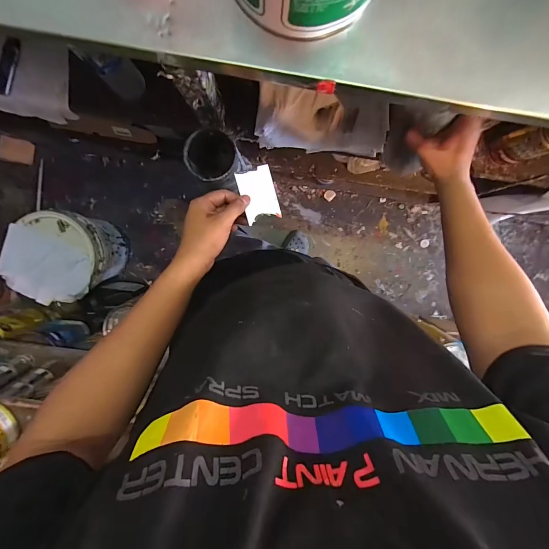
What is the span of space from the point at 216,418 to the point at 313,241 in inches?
46.53

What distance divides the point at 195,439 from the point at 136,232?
1253mm

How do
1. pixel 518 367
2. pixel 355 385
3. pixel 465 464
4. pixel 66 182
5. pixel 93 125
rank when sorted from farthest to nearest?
pixel 66 182 > pixel 93 125 > pixel 518 367 > pixel 355 385 > pixel 465 464

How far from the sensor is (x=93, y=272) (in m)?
1.029

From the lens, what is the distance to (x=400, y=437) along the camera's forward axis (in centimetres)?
20.0

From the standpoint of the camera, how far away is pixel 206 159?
2.308 ft

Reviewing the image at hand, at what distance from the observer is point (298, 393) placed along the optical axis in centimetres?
24.2

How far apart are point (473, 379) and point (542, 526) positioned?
102 mm

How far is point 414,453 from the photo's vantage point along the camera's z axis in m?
0.189

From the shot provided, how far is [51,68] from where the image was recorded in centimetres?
57.6

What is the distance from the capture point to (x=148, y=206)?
1268mm

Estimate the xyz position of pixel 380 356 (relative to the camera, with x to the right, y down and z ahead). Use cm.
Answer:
(9.0, 6.9, 27.1)

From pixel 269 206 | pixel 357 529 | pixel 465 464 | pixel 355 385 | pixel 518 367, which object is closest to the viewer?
pixel 357 529

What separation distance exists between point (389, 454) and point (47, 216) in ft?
3.847

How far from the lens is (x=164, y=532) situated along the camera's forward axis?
5.95 inches

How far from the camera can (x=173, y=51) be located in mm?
311

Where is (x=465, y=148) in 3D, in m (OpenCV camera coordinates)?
(0.269, -0.178, 0.431)

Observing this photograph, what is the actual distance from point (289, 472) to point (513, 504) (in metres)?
0.113

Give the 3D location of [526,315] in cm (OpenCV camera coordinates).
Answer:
(27.9, 4.5, 34.9)

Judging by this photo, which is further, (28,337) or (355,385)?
(28,337)

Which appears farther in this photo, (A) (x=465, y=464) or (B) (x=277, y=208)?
(B) (x=277, y=208)

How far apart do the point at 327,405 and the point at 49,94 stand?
29.68 inches

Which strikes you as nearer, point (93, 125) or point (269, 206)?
point (269, 206)
